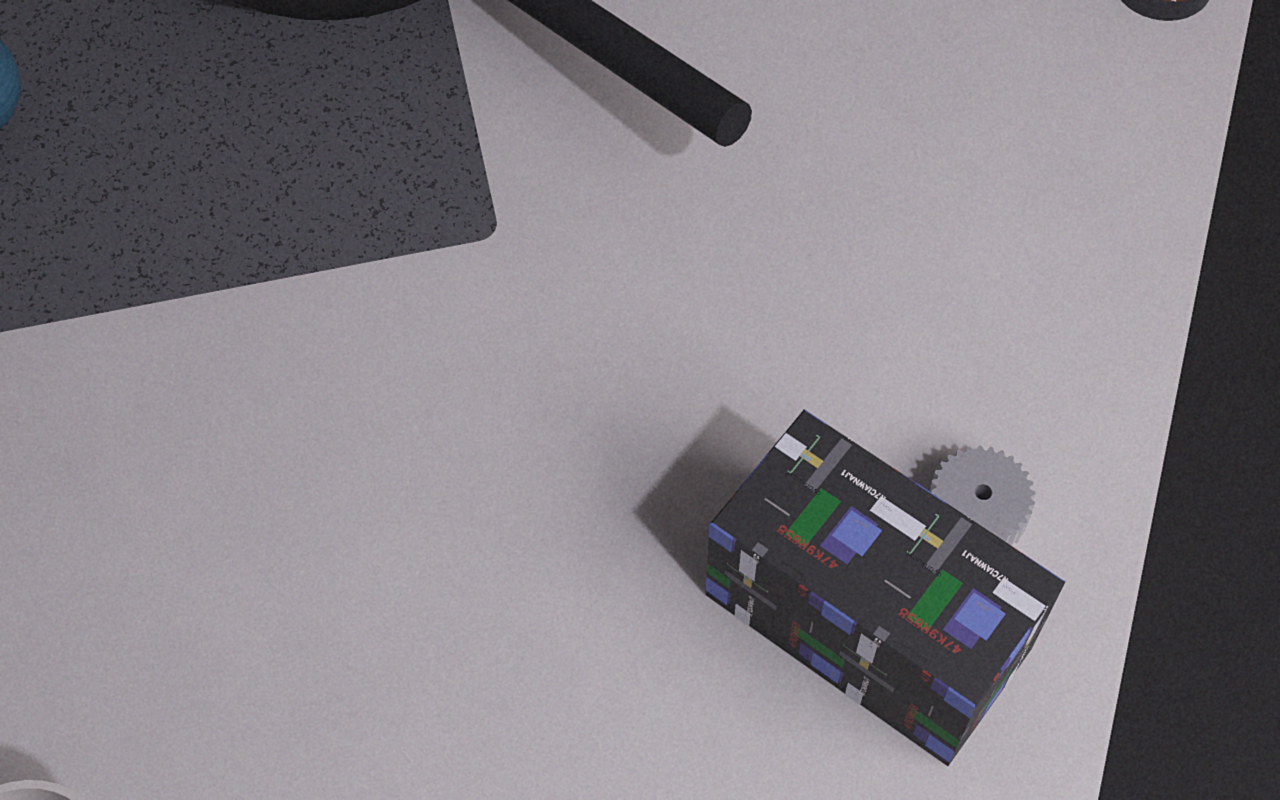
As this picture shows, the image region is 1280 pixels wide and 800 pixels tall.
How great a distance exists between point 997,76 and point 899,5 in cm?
6.2

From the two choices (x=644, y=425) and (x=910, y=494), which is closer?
(x=910, y=494)

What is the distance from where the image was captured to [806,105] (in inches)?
35.80

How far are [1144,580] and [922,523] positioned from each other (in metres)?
0.949

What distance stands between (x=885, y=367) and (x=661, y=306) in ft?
0.342

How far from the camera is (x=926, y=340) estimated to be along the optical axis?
849mm

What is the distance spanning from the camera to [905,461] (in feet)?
2.695

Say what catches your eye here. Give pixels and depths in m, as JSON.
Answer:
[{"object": "gear", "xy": [987, 490], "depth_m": 0.796}]

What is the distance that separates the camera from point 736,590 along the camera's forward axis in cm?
76.4

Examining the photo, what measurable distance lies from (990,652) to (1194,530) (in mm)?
995

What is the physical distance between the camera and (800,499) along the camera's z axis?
0.731m

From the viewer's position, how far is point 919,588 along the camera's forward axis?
714 millimetres

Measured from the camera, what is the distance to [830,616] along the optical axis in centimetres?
71.8

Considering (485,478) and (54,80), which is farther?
(54,80)

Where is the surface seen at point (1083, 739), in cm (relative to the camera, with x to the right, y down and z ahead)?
(17.8, 13.7, 76.3)

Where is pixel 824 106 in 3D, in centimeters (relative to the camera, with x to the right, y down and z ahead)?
(8.8, -14.1, 90.9)

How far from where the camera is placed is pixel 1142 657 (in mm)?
1581
